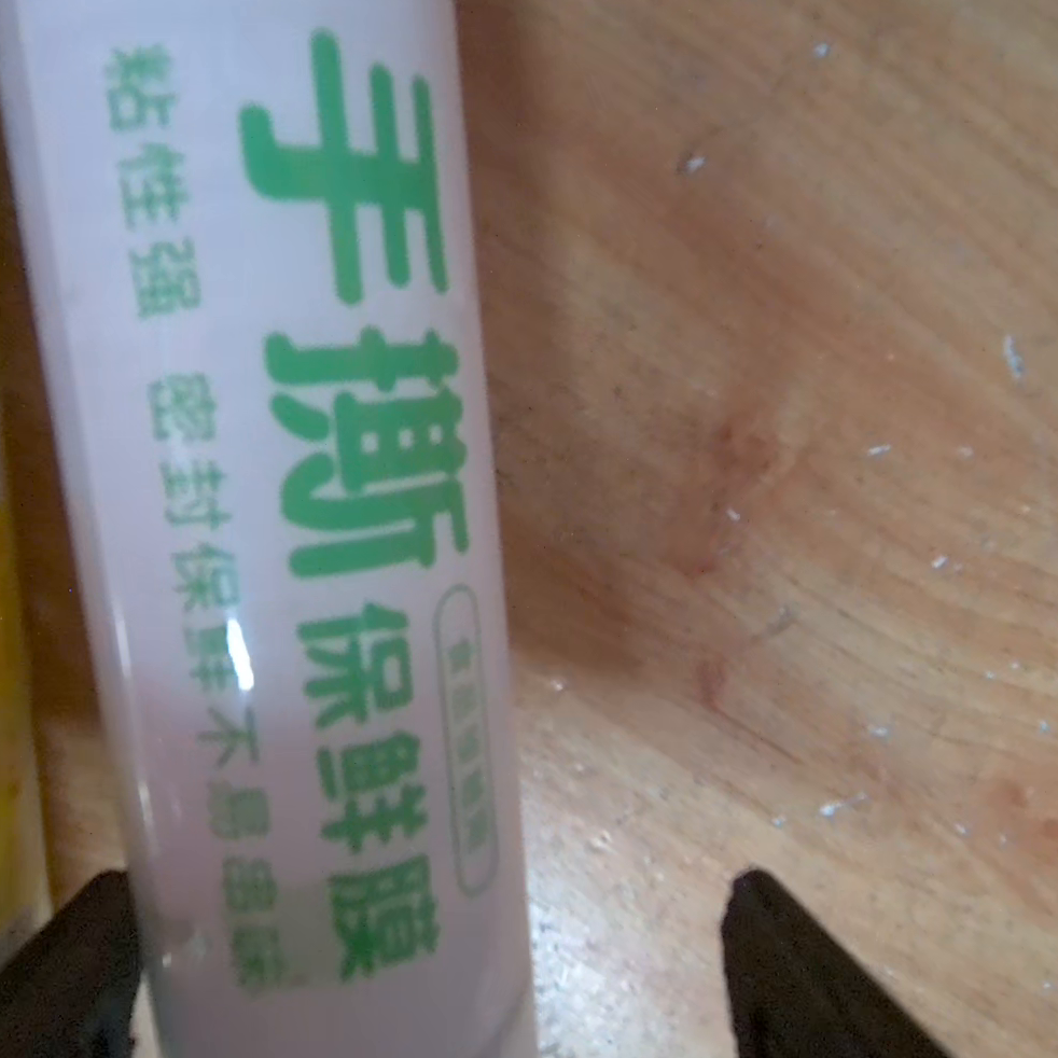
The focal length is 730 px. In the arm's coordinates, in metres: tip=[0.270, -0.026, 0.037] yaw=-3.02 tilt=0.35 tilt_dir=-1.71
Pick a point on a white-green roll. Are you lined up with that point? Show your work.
White-green roll: at (275, 431)
Where the gripper would land: (423, 905)
Offset right in the image ≈ -0.015 m
Offset up in the image ≈ 0.059 m
Image right, in the arm's axes = (cos(yaw), sin(yaw)) = (cos(-3.02), sin(-3.02)) = (-0.993, -0.121)
Image up, in the arm's axes = (-sin(yaw), cos(yaw)) = (0.121, -0.993)
Move = offset right × image right + offset up × image up = -0.015 × (-0.993, -0.121) + 0.059 × (0.121, -0.993) = (0.022, -0.057) m
New position = tip + move = (0.270, -0.026) + (0.022, -0.057) = (0.292, -0.083) m
Length of the move = √(0.022² + (-0.057)²) = 0.061 m
Lined up (within 0.02 m)? 0.061 ≥ 0.02, so no
